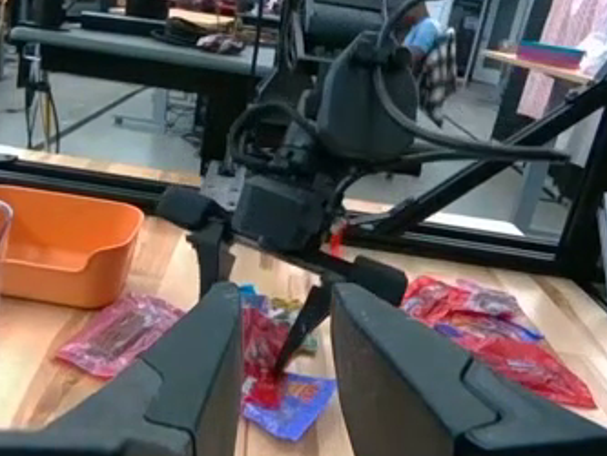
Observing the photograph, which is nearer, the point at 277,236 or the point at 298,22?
the point at 277,236

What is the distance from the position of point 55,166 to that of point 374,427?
2.331 feet

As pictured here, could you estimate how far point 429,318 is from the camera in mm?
549

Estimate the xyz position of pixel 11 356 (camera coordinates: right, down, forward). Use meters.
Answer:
(-0.199, 0.088, 0.386)

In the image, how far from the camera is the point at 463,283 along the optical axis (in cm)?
64.3

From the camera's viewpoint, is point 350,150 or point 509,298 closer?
point 350,150

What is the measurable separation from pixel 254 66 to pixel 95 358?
64.0cm

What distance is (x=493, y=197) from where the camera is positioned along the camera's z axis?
11.360 ft

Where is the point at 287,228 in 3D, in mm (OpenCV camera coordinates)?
(-11, 0, 364)

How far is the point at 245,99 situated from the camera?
99.1 cm

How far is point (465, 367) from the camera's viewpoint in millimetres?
75

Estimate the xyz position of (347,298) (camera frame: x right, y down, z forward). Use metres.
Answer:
(0.007, 0.012, 0.100)

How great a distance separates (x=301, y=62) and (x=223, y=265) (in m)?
0.156

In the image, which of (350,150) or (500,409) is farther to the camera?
(350,150)

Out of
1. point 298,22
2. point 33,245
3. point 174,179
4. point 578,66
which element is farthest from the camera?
point 578,66

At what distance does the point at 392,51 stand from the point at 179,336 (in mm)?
315

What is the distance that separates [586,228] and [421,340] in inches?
26.47

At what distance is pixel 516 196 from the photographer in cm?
349.9

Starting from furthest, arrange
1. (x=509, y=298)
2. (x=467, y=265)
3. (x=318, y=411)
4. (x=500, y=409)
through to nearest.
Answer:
1. (x=467, y=265)
2. (x=509, y=298)
3. (x=318, y=411)
4. (x=500, y=409)

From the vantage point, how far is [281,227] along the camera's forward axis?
14.38 inches

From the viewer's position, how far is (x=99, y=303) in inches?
18.02

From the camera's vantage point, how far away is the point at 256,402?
1.270ft

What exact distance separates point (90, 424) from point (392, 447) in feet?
0.134
